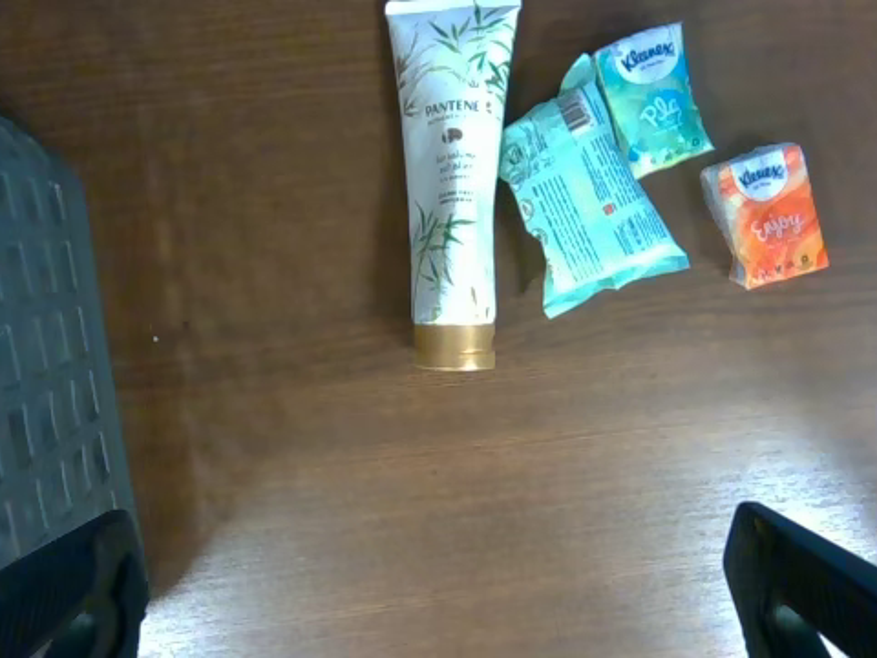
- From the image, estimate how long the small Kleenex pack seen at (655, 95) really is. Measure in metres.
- about 0.072 m
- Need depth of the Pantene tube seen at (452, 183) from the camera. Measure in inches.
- about 12.6 in
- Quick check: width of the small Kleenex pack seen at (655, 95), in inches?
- about 1.7 in
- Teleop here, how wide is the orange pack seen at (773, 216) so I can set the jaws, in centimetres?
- about 5.4 cm
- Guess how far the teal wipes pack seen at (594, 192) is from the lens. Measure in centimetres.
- about 32.5 cm
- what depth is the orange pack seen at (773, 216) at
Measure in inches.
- about 13.3 in
